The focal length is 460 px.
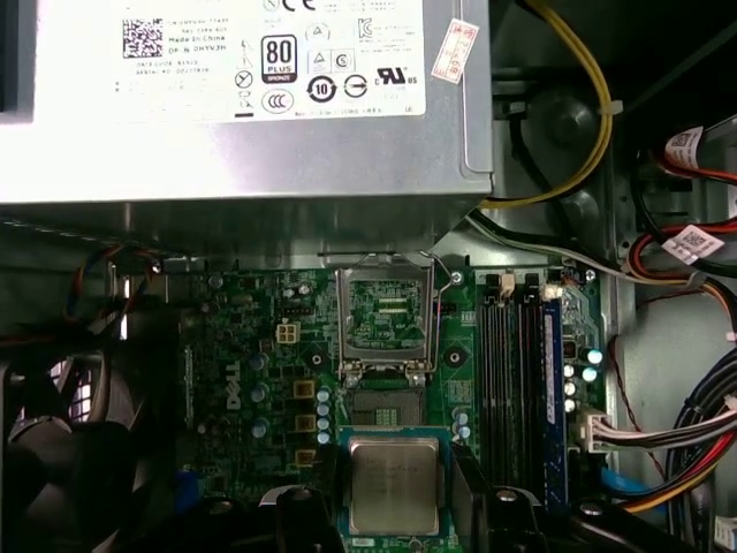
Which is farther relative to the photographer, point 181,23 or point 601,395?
point 601,395

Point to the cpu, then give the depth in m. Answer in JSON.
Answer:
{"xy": [394, 484], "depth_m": 0.147}

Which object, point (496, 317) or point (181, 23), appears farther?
point (496, 317)

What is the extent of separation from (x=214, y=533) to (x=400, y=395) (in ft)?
0.521

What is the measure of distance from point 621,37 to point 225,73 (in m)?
0.189

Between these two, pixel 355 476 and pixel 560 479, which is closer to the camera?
pixel 355 476

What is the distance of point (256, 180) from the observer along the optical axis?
0.110 m

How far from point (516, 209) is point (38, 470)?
24.1 centimetres

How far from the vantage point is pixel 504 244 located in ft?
0.838

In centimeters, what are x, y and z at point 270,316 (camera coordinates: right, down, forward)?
(-5.4, 1.9, 25.0)

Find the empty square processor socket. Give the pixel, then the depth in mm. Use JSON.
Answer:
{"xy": [387, 406], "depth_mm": 245}

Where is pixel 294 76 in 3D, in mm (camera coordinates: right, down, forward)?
(-18, -50, 110)

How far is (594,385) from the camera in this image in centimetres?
24.3

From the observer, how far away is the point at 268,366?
0.249 m

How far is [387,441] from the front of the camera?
0.149 metres

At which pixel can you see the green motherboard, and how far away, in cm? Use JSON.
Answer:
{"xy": [230, 346], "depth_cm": 25.0}

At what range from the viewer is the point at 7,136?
111mm

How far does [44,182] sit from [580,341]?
0.244 meters

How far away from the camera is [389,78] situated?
11.0 centimetres

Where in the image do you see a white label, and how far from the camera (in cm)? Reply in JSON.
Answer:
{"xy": [230, 98], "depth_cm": 11.0}

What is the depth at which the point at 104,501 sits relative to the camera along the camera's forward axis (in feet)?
0.489
